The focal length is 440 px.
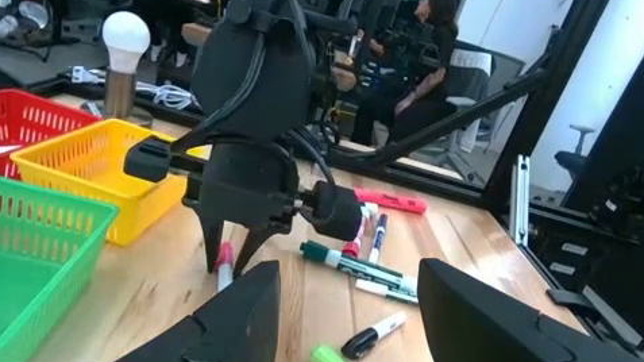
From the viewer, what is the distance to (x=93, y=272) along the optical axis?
33.0 centimetres

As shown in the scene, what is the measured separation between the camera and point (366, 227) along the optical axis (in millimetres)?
544

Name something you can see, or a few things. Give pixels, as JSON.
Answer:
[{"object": "yellow basket", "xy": [100, 173]}]

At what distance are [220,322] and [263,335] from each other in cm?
1.5

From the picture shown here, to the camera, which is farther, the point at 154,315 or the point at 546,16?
the point at 546,16

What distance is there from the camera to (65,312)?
0.287 m

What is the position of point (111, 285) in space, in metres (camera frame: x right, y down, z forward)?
(-0.160, 0.079, 0.323)

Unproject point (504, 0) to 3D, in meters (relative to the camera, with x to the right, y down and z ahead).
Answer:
(1.500, -1.480, 3.702)

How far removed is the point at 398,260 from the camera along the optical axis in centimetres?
49.6

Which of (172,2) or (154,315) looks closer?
(154,315)

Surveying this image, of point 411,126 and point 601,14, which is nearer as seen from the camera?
point 601,14

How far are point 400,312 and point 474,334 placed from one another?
0.327 m

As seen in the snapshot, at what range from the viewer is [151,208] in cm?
38.5

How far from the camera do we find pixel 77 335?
27.2 centimetres

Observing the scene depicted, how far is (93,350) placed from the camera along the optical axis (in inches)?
10.48

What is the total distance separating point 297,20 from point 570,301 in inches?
18.37

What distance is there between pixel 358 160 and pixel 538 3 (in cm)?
360.5

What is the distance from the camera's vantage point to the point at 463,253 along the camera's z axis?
22.20 inches
